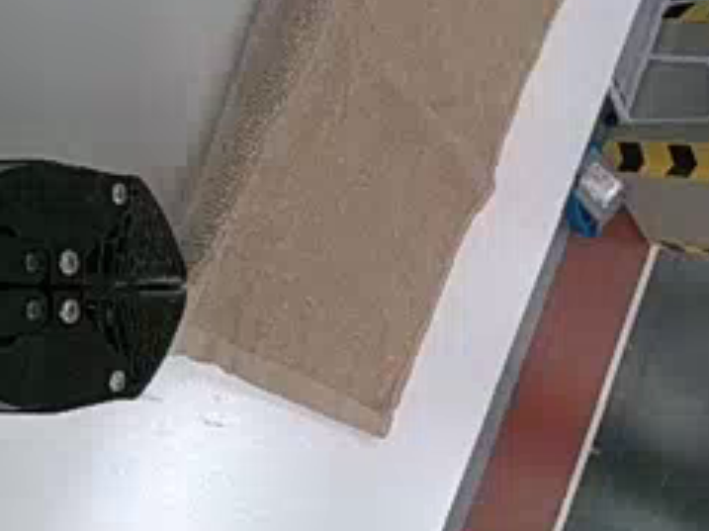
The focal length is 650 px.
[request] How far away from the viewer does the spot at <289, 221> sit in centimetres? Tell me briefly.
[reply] About 33.7 cm from the camera.
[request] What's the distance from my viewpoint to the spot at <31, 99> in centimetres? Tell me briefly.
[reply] About 26.4 cm from the camera.
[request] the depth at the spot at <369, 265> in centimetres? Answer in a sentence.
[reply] I'd estimate 38.8 cm.
